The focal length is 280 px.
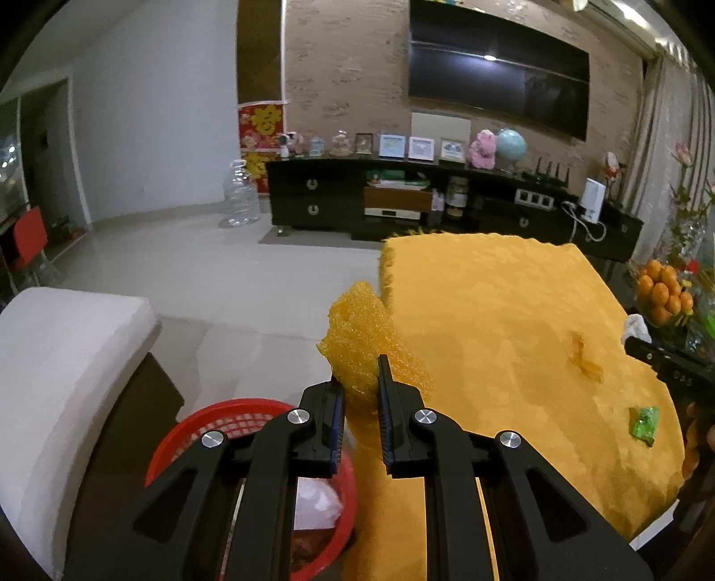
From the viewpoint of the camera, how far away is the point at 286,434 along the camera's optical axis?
0.070 m

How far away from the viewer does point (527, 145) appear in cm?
136.1

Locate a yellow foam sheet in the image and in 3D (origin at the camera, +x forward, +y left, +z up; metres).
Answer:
[366,343], at (0.106, -0.003, -0.018)

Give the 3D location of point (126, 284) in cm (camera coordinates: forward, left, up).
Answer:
(117.3, 133.9, 7.5)

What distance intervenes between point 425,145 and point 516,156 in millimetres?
517

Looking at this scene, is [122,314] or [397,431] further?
[122,314]

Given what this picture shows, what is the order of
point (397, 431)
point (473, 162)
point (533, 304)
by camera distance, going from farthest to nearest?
point (473, 162)
point (533, 304)
point (397, 431)

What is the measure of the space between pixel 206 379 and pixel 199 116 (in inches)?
73.93

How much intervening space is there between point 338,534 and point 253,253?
139.1cm

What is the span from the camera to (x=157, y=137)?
60.63 inches

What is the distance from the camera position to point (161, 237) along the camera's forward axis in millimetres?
1614

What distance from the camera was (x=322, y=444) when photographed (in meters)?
0.073

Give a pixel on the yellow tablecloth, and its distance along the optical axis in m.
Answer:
[514, 322], 0.382 m

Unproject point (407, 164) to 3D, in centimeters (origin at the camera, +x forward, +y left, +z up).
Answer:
(121.3, -23.6, 63.9)

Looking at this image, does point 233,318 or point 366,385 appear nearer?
point 366,385

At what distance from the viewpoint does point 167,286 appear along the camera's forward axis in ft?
3.757

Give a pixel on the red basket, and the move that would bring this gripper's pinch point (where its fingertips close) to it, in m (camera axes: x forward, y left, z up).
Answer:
[192,429], offset (0.109, 0.184, -0.111)

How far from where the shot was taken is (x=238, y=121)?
148.9 cm

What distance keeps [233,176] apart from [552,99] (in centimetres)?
211.5

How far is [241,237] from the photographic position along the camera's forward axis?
4.999 feet
